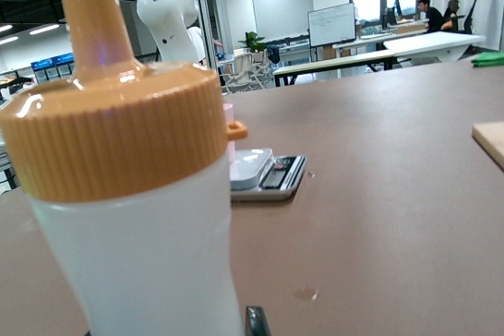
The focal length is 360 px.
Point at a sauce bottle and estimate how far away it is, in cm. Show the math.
Pixel: (145, 249)
Endpoints: (43, 231), (227, 160)
Size in pixels = √((227 − 43)² + (231 − 160)²) = 197 px
Real size ≈ 5.5 cm
Depth = focal length × real size / size in pixels = 360 × 5.5 / 197 = 10.1 cm
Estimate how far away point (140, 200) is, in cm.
8.9
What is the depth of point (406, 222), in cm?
37.5
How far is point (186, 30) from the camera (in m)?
1.066
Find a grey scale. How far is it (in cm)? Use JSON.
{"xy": [269, 174], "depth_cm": 53.3}
